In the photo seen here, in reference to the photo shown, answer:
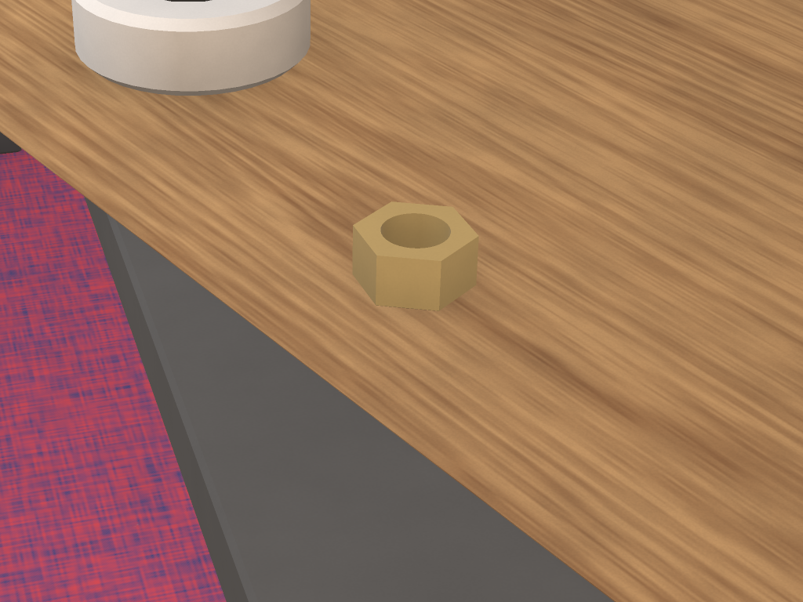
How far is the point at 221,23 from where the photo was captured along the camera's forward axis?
758 mm

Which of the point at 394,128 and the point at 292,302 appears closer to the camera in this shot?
the point at 292,302

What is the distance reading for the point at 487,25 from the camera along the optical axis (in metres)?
0.84

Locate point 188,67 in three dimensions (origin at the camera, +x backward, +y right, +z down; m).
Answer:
(-0.764, -0.089, -0.097)

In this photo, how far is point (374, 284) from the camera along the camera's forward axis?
63.5 centimetres

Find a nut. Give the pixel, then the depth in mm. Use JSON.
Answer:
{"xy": [415, 255], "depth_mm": 627}

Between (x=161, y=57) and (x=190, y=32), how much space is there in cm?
1.7

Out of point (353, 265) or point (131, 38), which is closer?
point (353, 265)

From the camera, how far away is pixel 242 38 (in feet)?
2.51

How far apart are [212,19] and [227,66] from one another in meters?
0.02

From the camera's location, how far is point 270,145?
0.74 metres

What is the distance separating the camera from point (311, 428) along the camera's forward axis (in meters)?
0.58

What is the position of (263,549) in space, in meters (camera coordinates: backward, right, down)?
(-0.526, -0.040, 0.071)

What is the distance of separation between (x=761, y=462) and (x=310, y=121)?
0.27 m

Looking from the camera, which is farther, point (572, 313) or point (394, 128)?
point (394, 128)

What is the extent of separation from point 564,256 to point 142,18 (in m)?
0.21

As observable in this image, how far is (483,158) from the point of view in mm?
733

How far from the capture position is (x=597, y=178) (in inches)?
28.41
